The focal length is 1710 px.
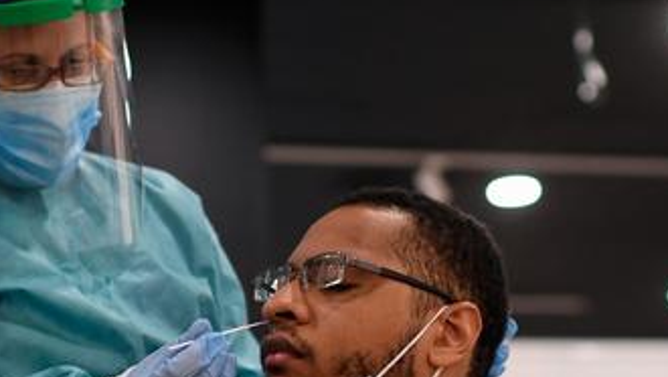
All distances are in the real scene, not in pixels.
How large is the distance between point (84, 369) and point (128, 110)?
377 millimetres

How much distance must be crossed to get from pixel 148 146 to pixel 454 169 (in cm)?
325

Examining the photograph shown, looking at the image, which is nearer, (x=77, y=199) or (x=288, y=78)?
(x=77, y=199)

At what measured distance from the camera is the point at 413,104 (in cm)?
624

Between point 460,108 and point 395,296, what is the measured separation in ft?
14.0

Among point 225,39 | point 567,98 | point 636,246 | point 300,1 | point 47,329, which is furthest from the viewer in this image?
point 636,246

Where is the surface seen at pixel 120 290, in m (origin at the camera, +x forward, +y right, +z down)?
(2.14, -0.27, 0.13)

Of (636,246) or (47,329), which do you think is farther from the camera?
(636,246)

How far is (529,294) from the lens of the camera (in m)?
8.72

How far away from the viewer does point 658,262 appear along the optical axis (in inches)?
332

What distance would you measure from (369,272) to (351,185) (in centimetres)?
494

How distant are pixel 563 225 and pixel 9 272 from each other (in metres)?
5.98

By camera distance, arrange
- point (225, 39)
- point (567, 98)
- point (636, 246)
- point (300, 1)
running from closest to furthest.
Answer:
1. point (225, 39)
2. point (300, 1)
3. point (567, 98)
4. point (636, 246)

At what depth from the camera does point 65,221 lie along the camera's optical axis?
216 centimetres

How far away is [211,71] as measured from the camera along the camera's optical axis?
396 cm

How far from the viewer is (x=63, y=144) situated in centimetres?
213

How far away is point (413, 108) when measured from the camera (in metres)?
6.28

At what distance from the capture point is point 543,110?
6383mm

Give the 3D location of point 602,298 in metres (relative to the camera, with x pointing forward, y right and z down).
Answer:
(8.87, 1.40, 0.58)

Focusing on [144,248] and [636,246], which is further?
[636,246]

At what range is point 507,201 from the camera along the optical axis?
7.41 m

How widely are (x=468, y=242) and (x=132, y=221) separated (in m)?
0.43

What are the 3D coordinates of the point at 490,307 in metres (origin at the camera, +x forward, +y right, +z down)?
(2.17, 0.20, 0.15)
